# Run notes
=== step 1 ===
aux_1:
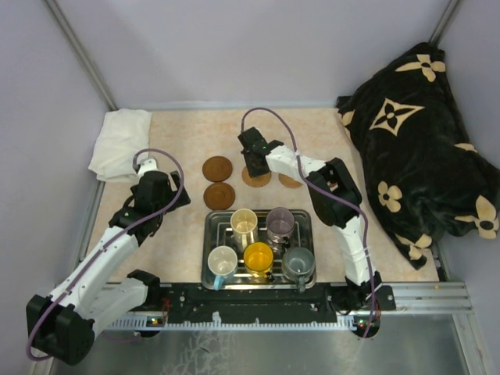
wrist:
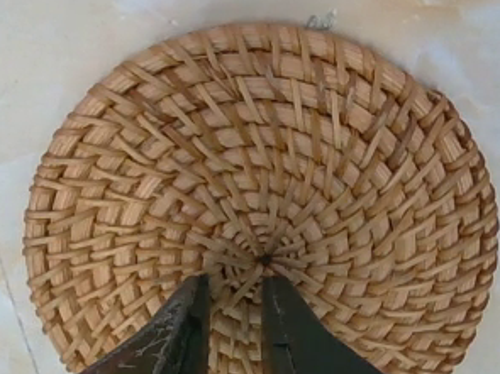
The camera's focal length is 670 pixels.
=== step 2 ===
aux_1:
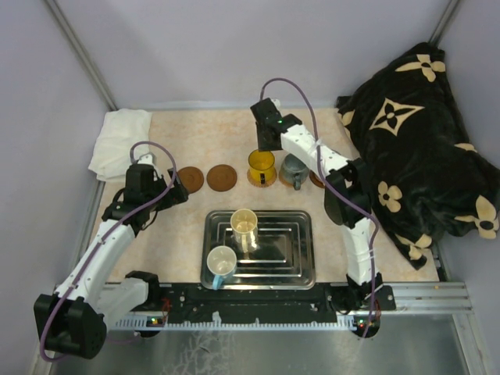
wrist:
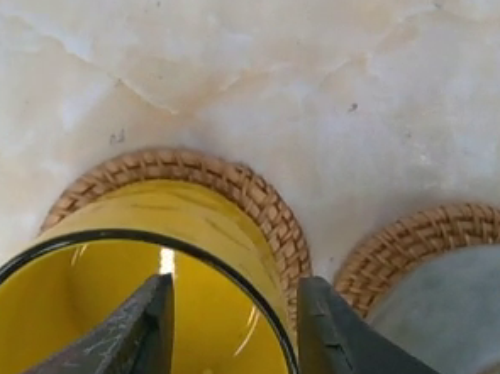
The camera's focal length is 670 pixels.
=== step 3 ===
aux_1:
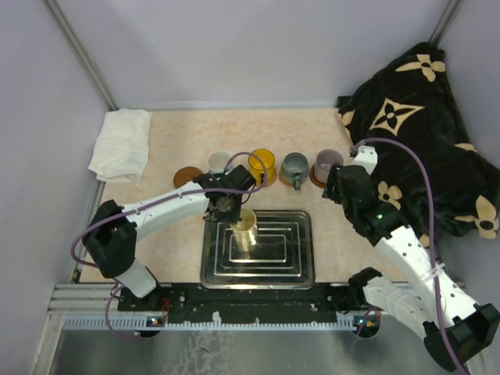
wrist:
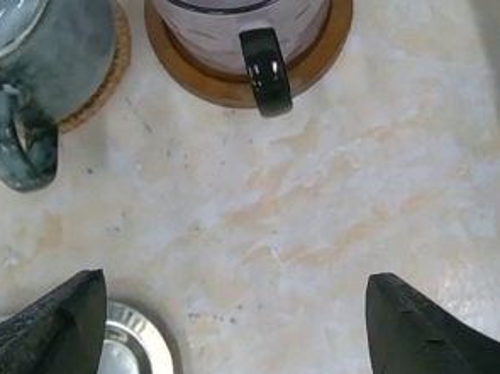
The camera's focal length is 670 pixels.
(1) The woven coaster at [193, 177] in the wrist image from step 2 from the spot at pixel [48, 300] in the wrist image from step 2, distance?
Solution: Approximately 67 mm.
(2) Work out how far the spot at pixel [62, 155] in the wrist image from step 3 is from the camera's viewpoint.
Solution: Approximately 355 mm.
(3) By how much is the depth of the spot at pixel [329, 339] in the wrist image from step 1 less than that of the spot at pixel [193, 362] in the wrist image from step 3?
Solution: 227 mm.
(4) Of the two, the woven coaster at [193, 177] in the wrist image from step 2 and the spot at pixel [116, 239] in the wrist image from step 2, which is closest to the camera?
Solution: The spot at pixel [116, 239] in the wrist image from step 2.
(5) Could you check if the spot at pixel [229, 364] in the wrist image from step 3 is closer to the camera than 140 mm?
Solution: No.
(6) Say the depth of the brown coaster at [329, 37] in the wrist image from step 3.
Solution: Approximately 340 mm.
